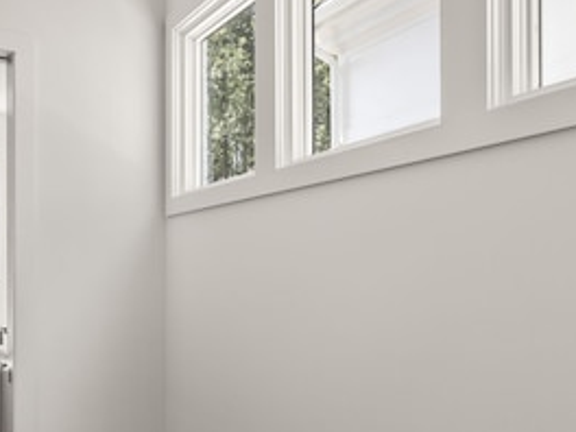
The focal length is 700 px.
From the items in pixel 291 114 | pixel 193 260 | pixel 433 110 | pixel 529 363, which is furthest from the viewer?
pixel 193 260

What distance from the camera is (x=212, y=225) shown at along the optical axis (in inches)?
117

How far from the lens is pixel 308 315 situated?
2.30 metres

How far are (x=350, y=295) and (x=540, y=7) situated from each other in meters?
0.93

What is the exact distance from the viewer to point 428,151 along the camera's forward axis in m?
1.83

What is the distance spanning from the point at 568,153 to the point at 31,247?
2.32 metres

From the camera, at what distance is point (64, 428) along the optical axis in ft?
10.0

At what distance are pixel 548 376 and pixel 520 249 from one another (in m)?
0.29

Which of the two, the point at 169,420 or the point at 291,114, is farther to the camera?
the point at 169,420

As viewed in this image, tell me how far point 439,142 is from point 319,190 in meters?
0.58

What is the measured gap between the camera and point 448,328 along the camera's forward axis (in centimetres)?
174

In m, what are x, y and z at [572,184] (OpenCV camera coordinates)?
(0.59, -0.06, 1.47)

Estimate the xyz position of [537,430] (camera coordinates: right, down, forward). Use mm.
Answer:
(549, 474, 1493)

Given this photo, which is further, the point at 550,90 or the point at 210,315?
the point at 210,315

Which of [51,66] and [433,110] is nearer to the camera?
[433,110]

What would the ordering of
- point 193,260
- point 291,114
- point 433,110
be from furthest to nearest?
point 193,260
point 291,114
point 433,110

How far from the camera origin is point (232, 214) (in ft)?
9.20

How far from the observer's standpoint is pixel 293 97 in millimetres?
2605

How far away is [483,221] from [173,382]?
202cm

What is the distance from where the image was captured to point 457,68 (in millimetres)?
1792

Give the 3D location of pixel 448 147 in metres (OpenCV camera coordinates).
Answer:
(0.40, -0.17, 1.77)

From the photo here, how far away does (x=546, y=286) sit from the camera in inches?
59.1

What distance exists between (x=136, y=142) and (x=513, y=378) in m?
2.28
